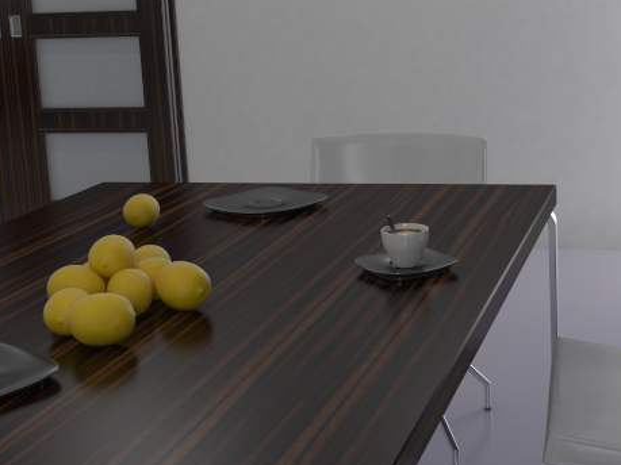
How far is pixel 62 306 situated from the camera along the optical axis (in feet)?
5.82

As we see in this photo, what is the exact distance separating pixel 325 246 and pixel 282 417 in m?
0.83

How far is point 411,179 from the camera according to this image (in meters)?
3.39

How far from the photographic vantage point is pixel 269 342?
5.64 feet

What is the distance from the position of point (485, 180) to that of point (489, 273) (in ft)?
4.34

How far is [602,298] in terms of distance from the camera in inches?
175

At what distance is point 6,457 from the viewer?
139 cm

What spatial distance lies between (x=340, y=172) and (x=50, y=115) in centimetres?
276

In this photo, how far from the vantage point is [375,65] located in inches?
207

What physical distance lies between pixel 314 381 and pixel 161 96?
421 centimetres

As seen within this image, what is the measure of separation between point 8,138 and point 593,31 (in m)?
2.84

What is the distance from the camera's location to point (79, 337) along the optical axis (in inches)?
67.8

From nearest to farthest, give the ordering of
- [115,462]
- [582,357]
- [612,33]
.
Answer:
[115,462]
[582,357]
[612,33]

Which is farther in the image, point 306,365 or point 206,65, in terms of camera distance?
point 206,65

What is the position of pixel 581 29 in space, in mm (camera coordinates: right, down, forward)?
(1134, -854, 4929)

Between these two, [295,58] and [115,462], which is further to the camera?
[295,58]

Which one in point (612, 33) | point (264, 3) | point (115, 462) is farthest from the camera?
point (264, 3)

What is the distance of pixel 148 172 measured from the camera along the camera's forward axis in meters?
5.75

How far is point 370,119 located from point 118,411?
3.91 m

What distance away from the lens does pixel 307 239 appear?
2.30 m

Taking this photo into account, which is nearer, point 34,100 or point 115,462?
point 115,462

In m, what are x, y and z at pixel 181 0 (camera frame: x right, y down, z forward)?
(-0.58, -1.05, 5.46)

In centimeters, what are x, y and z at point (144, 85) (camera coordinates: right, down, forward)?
(-77, -68, 563)
